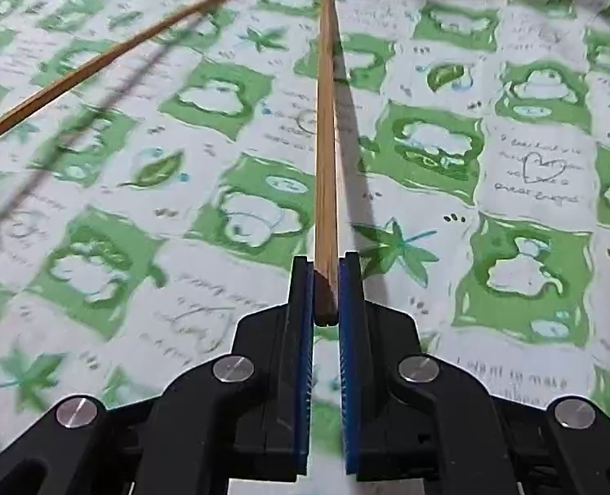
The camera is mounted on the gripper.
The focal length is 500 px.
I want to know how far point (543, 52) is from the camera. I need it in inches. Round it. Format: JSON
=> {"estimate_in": 8}
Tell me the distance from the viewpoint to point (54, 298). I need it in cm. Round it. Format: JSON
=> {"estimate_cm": 16}
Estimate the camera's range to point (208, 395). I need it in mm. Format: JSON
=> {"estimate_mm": 74}
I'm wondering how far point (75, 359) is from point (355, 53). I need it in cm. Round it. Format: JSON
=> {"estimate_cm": 18}
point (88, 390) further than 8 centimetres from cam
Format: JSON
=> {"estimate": true}
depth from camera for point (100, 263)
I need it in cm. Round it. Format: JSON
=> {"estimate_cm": 17}
